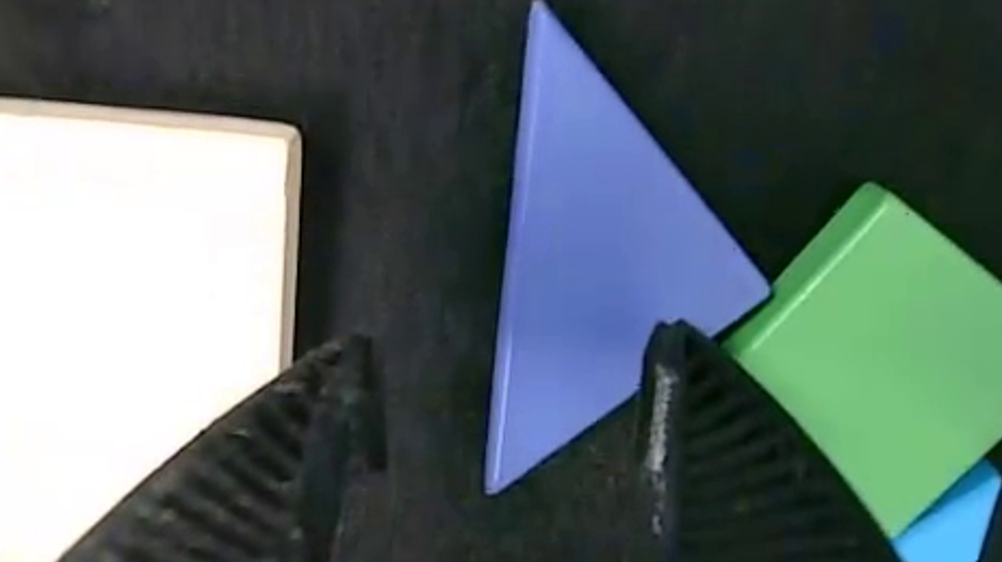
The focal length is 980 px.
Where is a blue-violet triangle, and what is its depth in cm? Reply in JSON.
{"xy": [599, 250], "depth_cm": 12.4}
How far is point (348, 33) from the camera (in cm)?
12.7
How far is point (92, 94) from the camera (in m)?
0.130
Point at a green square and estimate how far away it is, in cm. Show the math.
Position in the image: (903, 346)
Edges: (803, 250), (991, 448)
Apparent span = √((991 − 803)² + (448 − 250)²) = 273 px
Real span ≈ 3.6 cm
Distance = focal length × real span / apparent span = 980 × 3.6 / 273 = 12.9 cm
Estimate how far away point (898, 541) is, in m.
0.135
